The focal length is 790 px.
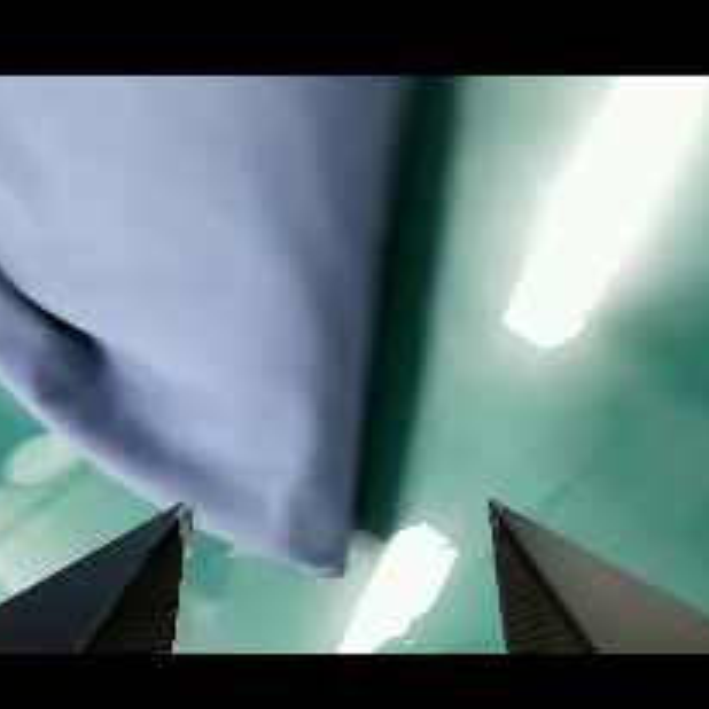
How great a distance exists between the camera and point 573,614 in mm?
123

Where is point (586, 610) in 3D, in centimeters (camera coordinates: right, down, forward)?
(3.5, 3.9, 12.0)

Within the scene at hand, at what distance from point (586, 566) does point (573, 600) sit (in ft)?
0.04

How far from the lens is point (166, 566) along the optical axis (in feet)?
0.48

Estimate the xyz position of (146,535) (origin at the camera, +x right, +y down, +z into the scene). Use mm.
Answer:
(-39, 34, 145)

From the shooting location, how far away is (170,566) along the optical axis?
14.8cm

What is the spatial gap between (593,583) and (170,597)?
7.8 centimetres

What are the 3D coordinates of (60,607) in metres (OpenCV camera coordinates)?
(-0.044, 0.038, 0.114)

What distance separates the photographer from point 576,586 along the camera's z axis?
4.98 inches

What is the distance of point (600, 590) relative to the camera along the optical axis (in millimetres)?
124

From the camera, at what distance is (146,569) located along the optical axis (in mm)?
134

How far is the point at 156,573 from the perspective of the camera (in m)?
0.14

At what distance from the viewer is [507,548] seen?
0.507 feet

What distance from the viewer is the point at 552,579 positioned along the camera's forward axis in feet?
0.43
